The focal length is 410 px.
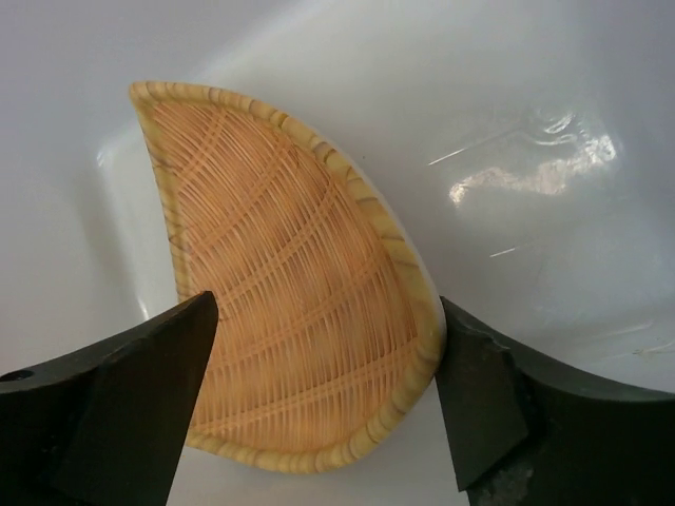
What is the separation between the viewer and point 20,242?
26.8cm

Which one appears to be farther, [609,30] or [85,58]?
[85,58]

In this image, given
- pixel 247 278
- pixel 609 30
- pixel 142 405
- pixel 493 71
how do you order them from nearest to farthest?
pixel 142 405 < pixel 609 30 < pixel 493 71 < pixel 247 278

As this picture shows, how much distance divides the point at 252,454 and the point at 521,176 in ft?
0.661

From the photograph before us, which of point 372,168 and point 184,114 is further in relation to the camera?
point 372,168

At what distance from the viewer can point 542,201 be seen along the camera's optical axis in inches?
7.82

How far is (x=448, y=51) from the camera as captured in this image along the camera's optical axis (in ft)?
0.687

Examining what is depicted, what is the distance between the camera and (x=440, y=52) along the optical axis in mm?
211

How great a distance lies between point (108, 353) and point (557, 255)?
0.192m

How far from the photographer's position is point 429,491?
23.9 centimetres

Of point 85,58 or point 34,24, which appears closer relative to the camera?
point 34,24

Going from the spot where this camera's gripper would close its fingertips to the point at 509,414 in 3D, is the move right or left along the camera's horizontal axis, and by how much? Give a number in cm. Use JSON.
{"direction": "right", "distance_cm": 4.1}

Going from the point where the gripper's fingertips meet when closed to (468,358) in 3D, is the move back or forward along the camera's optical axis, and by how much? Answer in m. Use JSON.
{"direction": "back", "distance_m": 0.042}

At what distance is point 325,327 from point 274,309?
3.4 centimetres

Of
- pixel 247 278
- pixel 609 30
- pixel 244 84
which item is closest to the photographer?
pixel 609 30

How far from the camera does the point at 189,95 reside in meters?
0.202

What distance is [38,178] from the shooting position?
28.7 centimetres

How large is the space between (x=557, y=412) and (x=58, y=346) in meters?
0.300

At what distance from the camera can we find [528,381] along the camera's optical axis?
7.7 centimetres

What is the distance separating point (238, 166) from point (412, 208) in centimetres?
9.6

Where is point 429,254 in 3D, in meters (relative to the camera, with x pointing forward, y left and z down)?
(0.224, -0.050, -0.003)

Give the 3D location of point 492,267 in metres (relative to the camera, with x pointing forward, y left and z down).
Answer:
(0.212, -0.079, 0.004)

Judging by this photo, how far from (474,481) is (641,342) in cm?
13.4

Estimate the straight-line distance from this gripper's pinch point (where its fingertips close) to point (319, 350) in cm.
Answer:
6.8

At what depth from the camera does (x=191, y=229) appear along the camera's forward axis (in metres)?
0.242

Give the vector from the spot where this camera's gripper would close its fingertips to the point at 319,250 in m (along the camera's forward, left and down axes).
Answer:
(0.056, 0.003, -0.021)

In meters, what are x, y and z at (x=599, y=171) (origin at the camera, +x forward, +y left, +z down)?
(0.187, -0.120, -0.040)
